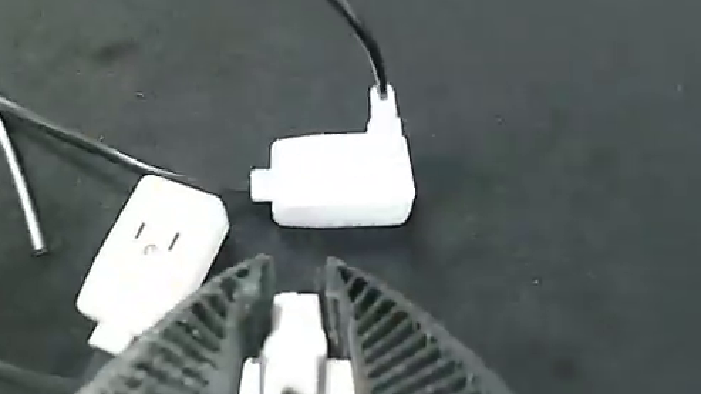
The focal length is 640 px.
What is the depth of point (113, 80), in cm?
25.5
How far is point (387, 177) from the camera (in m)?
0.218
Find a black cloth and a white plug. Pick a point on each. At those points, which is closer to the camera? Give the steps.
Black cloth: at (585, 20), depth: about 28.5 cm
White plug: at (158, 251), depth: about 20.0 cm
Comparison: 20.0 < 28.5
Answer: white plug
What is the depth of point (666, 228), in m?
0.232
